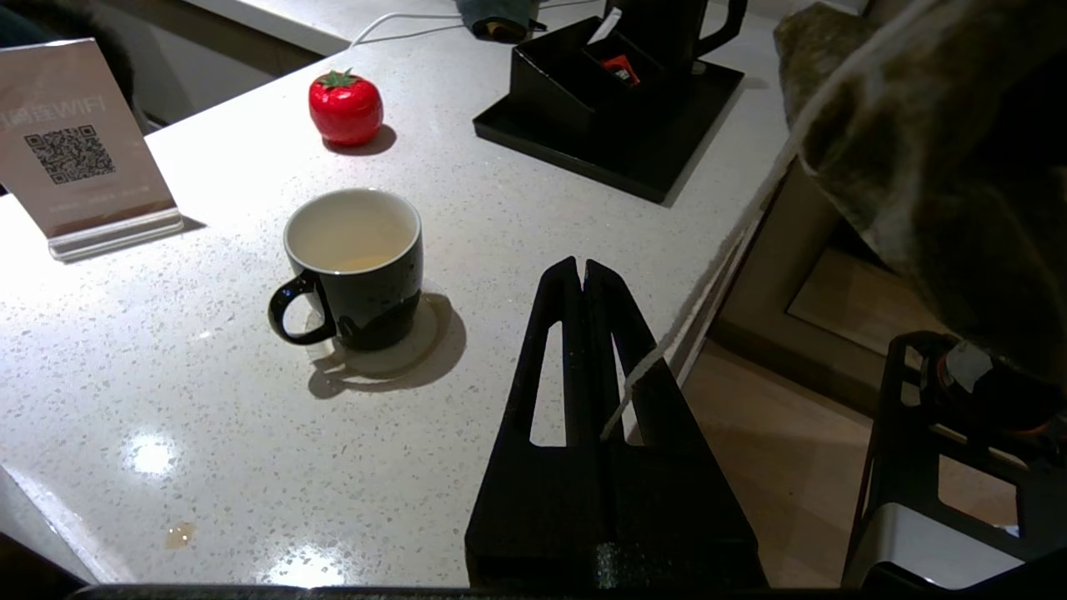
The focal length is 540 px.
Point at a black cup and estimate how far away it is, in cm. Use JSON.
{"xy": [353, 232], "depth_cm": 39.6}
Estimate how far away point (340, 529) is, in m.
0.328
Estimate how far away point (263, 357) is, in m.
0.408
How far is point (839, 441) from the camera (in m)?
1.300
